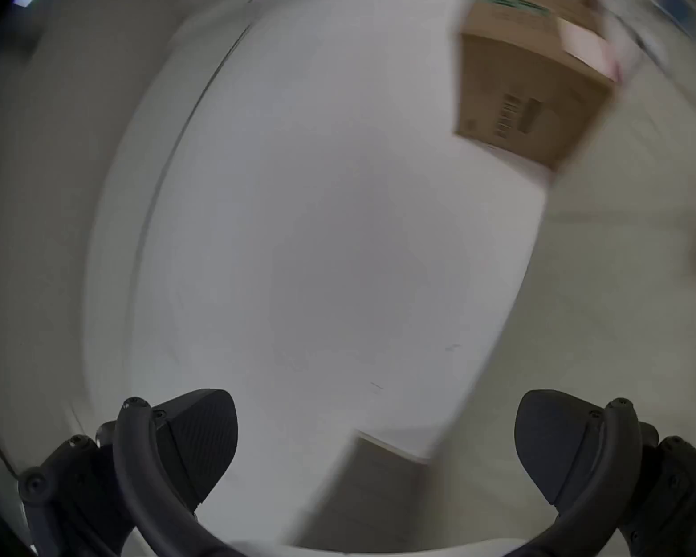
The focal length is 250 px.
How much distance separates the camera from the cardboard box seen at column 528, row 90, in millimetres? Just the number.
511
Could you estimate how far the point at column 528, row 248 is from the camera, in millimetres? Just the number.
898
Next: the point at column 415, row 243 or the point at column 258, row 379, which is closer to the camera?
point at column 415, row 243
Using depth, how far is the point at column 258, row 379 from the cardboard box seen at column 528, row 90, in millimetres? Just the number.
1791
Is the distance from the camera to the point at column 518, row 141 smaller than the distance from the camera to the white wall seen at column 316, row 210? Reply YES or NO.
YES
Distance between the point at column 518, row 141 and the white wall seen at column 316, row 210 please
(Unit: millimetres) Just the number.
990
In this picture, how far from the camera is the point at column 244, row 251, in millimetres? Just the number.
1351
